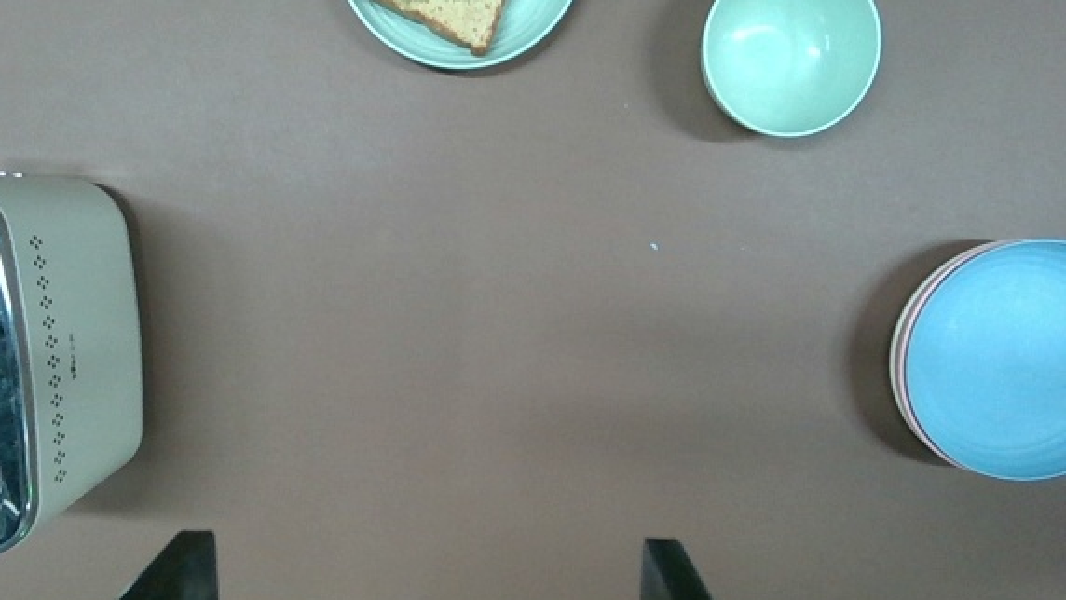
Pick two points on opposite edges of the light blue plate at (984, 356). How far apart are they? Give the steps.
Physical size ≈ 18.5 cm
Edge pixels: (984, 252), (984, 474)
Size in the image = 474 - 252 = 222 px
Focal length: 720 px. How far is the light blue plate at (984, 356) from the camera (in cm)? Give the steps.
Depth = focal length × physical size / size in the image = 720 × 18.5 / 222 = 60.0 cm
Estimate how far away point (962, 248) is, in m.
0.610
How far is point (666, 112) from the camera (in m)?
0.595
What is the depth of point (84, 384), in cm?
51.3
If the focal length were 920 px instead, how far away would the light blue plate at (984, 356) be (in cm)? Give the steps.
Depth = focal length × physical size / size in the image = 920 × 18.5 / 222 = 76.7 cm
